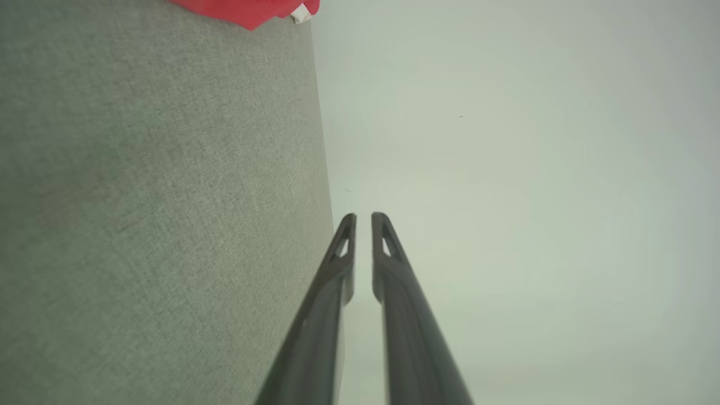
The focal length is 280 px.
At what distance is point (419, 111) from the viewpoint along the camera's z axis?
0.477 m

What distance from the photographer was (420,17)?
16.93 inches

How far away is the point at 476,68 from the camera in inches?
17.60

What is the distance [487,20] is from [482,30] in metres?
0.016

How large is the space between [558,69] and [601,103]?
0.334 ft

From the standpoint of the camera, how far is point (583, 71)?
447 millimetres

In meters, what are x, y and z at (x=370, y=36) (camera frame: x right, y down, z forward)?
(0.015, -0.298, 0.450)

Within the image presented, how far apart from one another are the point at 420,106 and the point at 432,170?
121 mm

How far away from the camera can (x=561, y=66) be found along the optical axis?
45.0 centimetres

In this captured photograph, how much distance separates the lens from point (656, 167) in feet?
1.623

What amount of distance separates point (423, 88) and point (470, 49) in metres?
0.092

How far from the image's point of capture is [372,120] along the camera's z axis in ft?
1.626

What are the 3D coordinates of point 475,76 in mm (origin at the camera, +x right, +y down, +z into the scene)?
(188, -231, 451)

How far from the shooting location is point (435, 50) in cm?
44.1

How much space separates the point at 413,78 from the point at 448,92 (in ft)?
0.210

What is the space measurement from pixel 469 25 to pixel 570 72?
0.195 m

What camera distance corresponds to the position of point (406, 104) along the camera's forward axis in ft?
1.554

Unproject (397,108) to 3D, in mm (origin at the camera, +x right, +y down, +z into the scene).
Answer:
(62, -187, 480)
